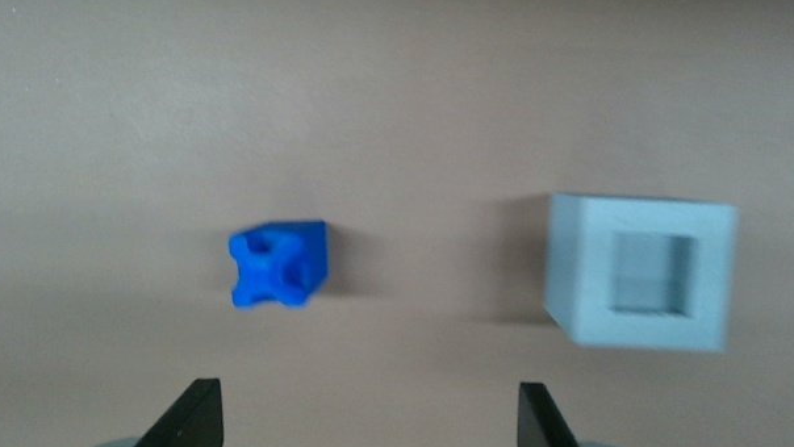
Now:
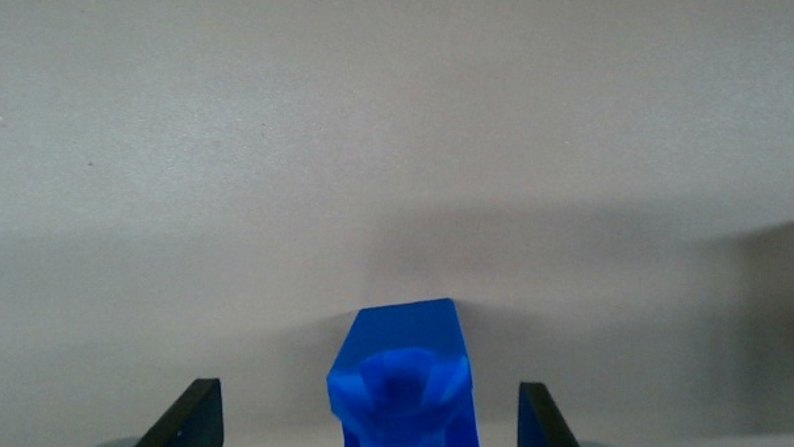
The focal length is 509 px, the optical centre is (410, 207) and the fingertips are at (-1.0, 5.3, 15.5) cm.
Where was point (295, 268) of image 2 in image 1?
[228, 192]
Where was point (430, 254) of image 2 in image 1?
[314, 192]
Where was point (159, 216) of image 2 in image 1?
[151, 150]
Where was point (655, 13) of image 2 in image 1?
[464, 60]
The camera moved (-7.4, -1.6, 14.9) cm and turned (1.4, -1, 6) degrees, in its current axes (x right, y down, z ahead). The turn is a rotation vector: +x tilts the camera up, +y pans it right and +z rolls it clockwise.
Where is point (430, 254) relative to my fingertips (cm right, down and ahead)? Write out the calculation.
Match in image 1: (314, 192)
Lens distortion: small
Without the rotation = (314, 192) rotated by (-1.4, 1, -6) degrees = (323, 214)
Parallax in x = 323 − 430 = -107 px
Pixels from centre = 323 − 410 = -87 px
Depth = (focal length × move right − pixels from centre × move ahead) / parallax = (509 × (-7.4) − (-87) × 14.9) / (-107) = (-3766.6 − (-1296.3)) / (-107) = -2470.3 / (-107) = 23.1 cm
Right of the camera = (x − centre x) × depth / focal length = (430 − 410) × 23.1 / 509 = 0.9 cm
Down from the camera = (y − centre y) × depth / focal length = (254 − 207) × 23.1 / 509 = 2.1 cm
From the fingertips = (right, down, depth) − fingertips = (0.9, 2.1, 23.1) − (-1.0, 5.3, 15.5) = (1.9, -3.2, 7.6) cm
Would closing now pinch that exact spot? no
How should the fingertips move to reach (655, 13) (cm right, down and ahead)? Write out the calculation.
Match in image 1: (464, 60)
Lens distortion: small
Without the rotation = (464, 60) rotated by (-1.4, 1, -6) degrees = (458, 68)
Parallax in x = 458 − 655 = -197 px
Pixels from centre = 458 − 410 = 48 px
Depth = (focal length × move right − pixels from centre × move ahead) / parallax = (509 × (-7.4) − 48 × 14.9) / (-197) = (-3766.6 − 715.2) / (-197) = -4481.8 / (-197) = 22.8 cm
Right of the camera = (x − centre x) × depth / focal length = (655 − 410) × 22.8 / 509 = 11.0 cm
Down from the camera = (y − centre y) × depth / focal length = (13 − 207) × 22.8 / 509 = -8.7 cm
From the fingertips = (right, down, depth) − fingertips = (11.0, -8.7, 22.8) − (-1.0, 5.3, 15.5) = (12.0, -14.0, 7.3) cm
Would closing now pinch that exact spot? no
